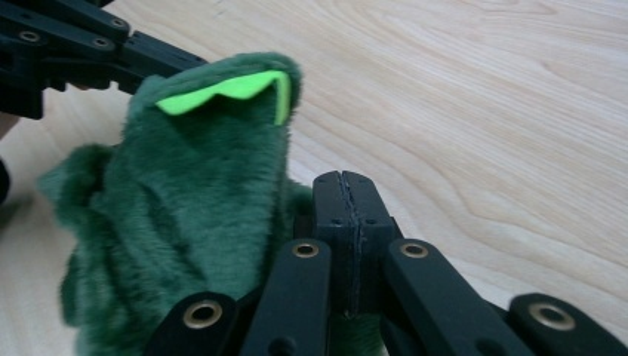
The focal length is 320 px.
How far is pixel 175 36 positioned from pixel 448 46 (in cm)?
24.3

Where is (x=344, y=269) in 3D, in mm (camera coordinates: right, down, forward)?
(8, 23, 81)

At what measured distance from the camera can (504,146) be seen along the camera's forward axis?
0.534 ft

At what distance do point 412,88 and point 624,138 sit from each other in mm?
104

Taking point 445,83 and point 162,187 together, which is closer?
point 162,187

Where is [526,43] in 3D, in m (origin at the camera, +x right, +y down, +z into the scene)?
(0.132, -0.083, 0.198)

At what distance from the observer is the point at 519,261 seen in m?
0.131

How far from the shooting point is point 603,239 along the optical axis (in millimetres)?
129

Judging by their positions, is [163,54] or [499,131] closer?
[163,54]

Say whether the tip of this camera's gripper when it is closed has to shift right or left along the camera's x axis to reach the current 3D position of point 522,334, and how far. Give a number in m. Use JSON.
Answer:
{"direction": "right", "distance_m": 0.026}

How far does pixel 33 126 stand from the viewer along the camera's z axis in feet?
0.889

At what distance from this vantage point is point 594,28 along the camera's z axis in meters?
0.193

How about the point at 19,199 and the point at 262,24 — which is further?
the point at 262,24

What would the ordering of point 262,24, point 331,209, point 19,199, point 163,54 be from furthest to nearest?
point 262,24
point 19,199
point 163,54
point 331,209

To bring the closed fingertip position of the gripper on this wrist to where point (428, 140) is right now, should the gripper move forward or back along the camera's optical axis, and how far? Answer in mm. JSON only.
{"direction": "forward", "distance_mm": 62}

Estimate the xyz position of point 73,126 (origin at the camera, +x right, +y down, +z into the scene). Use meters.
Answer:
(-0.194, -0.041, 0.258)

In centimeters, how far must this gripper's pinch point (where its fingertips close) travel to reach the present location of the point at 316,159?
7.4

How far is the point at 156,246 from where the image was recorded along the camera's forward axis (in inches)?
3.46

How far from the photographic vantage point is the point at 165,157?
0.091 meters

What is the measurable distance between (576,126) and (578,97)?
0.069 ft

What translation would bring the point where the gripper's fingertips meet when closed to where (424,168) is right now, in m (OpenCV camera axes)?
(0.048, -0.011, 0.053)

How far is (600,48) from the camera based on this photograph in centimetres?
18.4

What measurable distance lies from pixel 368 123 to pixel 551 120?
9.4cm

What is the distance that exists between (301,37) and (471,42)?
124 millimetres

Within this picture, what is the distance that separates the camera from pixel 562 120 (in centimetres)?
16.3

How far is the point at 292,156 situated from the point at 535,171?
0.124 m

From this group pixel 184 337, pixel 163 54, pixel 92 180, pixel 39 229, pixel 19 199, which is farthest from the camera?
pixel 19 199
